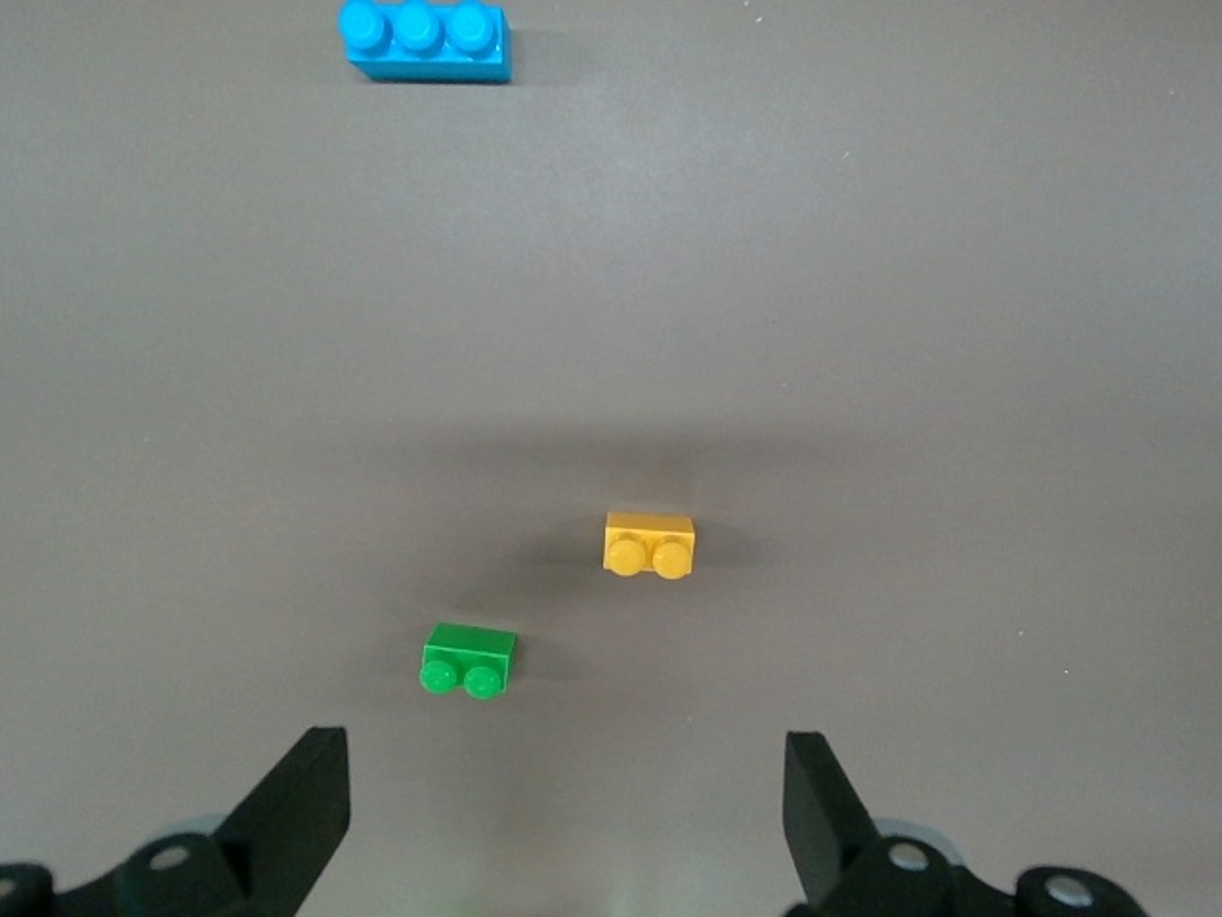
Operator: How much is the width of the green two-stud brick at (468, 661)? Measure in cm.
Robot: 6.5
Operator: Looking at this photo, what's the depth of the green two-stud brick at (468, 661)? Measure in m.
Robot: 0.537
